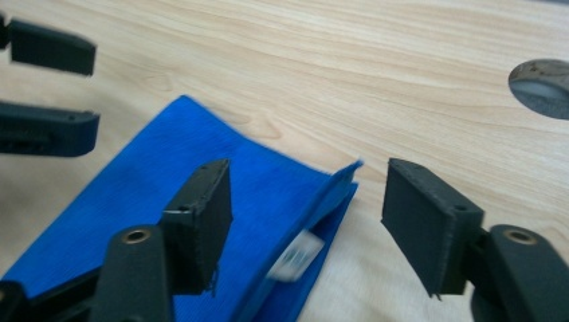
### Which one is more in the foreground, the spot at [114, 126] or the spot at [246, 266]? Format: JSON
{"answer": "spot at [246, 266]"}

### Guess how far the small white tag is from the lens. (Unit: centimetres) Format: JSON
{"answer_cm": 13.3}

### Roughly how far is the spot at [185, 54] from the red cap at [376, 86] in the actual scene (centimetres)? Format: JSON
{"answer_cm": null}

